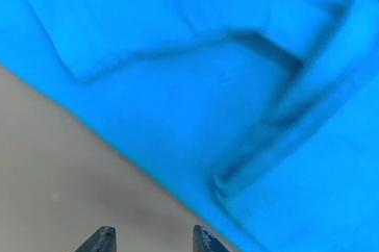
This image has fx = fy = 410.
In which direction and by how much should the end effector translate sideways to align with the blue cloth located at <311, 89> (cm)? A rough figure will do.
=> right: 5 cm
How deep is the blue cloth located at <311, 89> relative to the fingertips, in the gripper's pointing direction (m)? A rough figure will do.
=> 0.03 m
